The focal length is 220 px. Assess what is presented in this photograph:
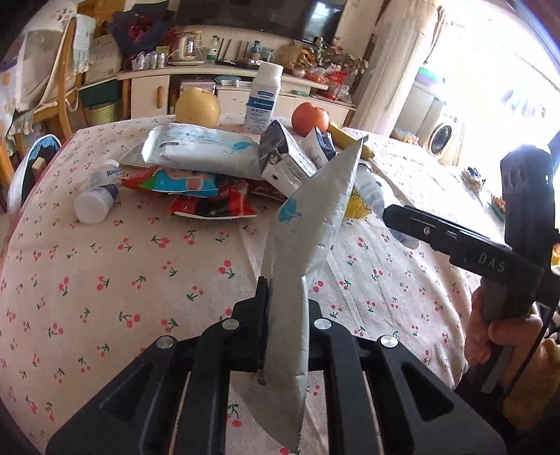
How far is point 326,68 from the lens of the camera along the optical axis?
131.9cm

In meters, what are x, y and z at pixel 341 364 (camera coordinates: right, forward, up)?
(0.020, 0.055, -0.043)

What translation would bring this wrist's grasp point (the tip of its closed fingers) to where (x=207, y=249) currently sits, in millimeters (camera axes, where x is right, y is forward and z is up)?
(-61, 53, 17)

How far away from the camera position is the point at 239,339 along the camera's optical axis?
0.073m

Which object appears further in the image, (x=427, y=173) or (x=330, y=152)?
(x=427, y=173)

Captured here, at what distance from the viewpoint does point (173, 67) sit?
891 millimetres

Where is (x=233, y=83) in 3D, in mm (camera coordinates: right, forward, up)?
(-278, 1134, 938)

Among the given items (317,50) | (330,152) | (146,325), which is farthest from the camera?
(317,50)

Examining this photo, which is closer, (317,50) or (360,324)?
(360,324)

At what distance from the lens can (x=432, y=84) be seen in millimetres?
1480

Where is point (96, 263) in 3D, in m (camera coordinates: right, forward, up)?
(-0.159, 0.139, -0.031)

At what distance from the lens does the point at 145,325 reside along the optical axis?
0.123 m

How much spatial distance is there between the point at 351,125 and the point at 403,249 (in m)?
1.790

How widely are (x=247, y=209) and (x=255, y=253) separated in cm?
4.2

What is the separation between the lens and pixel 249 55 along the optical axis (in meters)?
1.184

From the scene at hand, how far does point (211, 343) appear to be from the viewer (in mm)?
67

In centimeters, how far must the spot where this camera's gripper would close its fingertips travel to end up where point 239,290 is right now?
4.8

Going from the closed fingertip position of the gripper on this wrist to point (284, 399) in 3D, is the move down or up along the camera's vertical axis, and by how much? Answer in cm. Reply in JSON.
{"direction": "down", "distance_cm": 2.6}

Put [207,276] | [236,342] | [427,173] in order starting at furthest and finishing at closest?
[427,173] > [207,276] > [236,342]

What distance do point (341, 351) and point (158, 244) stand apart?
172 millimetres

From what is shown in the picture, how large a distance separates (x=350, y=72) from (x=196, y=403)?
6.610 ft

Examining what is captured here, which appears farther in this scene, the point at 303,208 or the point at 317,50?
the point at 317,50

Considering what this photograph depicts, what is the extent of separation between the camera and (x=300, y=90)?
4.379 ft

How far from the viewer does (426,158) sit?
635mm

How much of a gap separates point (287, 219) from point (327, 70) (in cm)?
176.8

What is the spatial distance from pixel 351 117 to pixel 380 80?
44.8 cm

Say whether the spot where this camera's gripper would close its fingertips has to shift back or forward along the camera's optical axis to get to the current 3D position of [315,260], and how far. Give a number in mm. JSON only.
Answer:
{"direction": "back", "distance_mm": 41}
